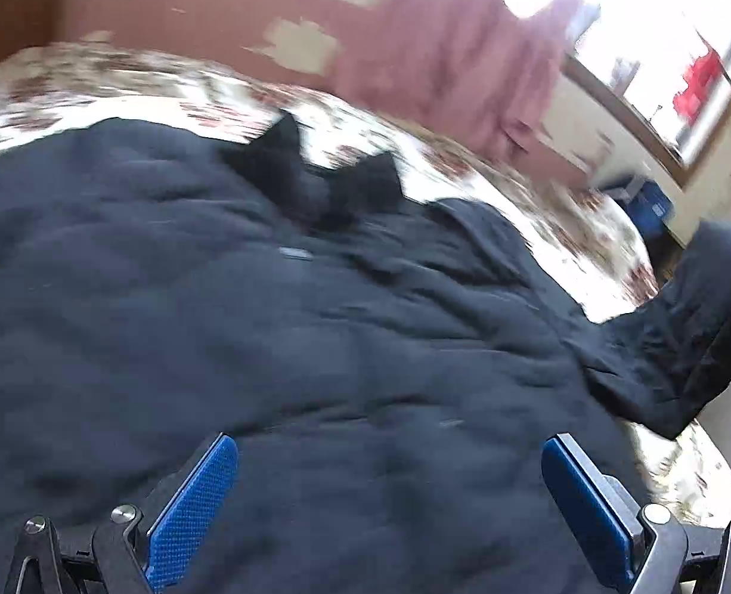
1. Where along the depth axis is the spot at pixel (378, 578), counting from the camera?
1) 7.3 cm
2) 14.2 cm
2
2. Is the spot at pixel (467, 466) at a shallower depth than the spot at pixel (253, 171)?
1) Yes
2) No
1
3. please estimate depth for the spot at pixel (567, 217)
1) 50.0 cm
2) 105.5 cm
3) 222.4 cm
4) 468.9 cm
2
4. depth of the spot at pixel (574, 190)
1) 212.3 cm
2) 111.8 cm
2
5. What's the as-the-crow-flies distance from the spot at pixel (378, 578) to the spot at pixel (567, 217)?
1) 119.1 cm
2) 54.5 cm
1
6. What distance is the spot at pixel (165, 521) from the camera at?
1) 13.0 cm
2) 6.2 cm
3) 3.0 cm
2
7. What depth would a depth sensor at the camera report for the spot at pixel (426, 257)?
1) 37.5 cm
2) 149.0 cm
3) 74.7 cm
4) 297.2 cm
1
